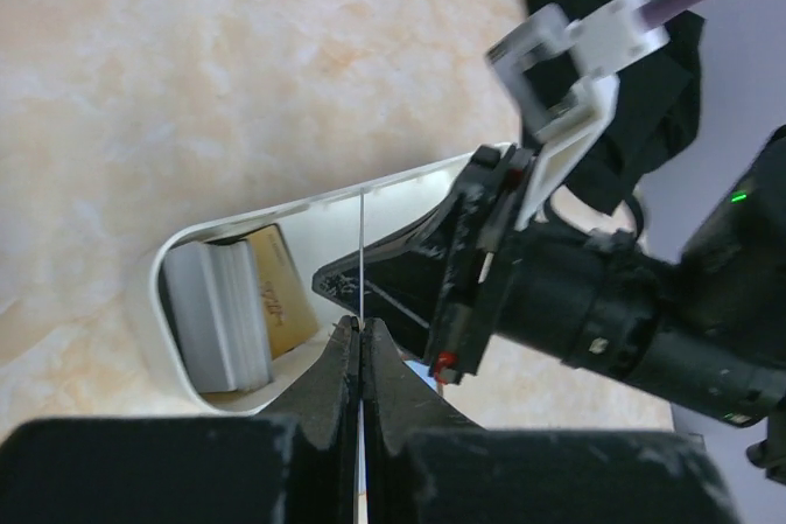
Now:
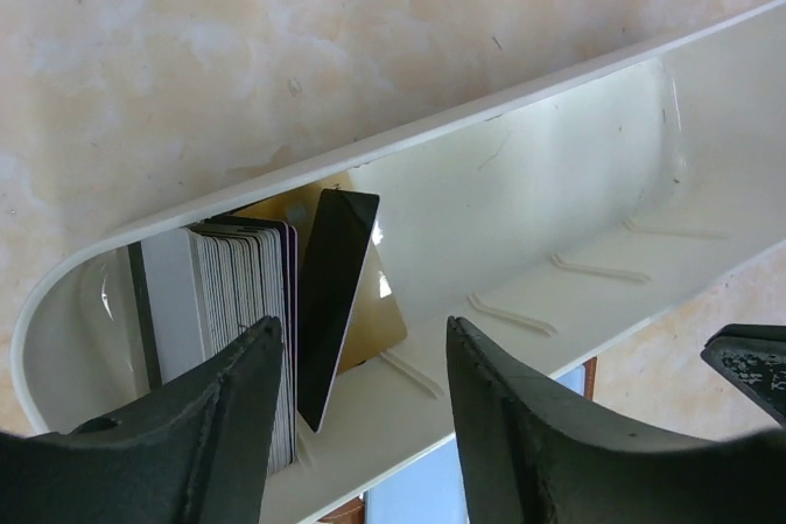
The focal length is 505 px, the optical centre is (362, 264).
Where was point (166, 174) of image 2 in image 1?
[179, 223]
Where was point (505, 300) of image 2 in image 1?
hidden
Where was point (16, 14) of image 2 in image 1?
[103, 130]
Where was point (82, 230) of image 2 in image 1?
[127, 253]
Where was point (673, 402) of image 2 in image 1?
[494, 393]
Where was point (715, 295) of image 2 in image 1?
hidden
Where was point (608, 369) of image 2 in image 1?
hidden
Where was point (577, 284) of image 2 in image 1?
hidden
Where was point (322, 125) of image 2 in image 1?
[268, 202]
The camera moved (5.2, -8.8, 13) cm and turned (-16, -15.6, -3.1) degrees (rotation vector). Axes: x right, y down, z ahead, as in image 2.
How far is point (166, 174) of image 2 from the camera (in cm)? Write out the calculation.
Same point in image 1: (179, 223)
Lens distortion: small
Corrected for the turn = (179, 223) rotated by (16, 15.6, 3.1) degrees = (324, 74)
Shift in x = 324 - 166 = 158 px
Pixels from centre = 324 - 362 = -38 px
Depth = (focal length × move right - pixels from centre × move ahead) / shift = (505 × 5.2 - (-38) × 13) / 158 = (2626 - (-494)) / 158 = 3120 / 158 = 19.7 cm
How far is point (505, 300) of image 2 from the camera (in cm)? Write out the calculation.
Same point in image 1: hidden, so can't triangulate
Estimated depth ≈ 25.1 cm
